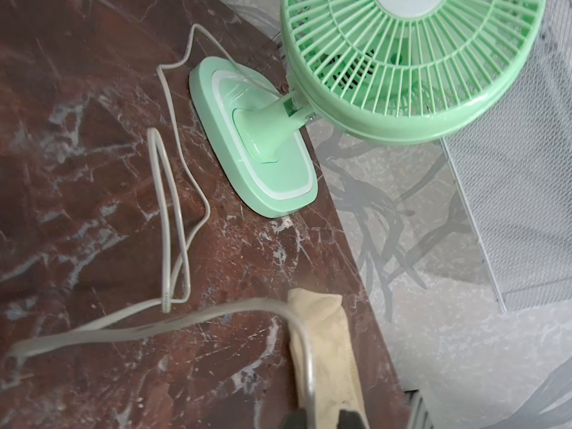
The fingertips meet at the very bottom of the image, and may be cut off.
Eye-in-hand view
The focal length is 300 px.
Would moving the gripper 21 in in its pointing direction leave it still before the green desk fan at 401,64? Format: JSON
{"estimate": false}
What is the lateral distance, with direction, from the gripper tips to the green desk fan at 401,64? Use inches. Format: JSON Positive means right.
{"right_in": 2.6}
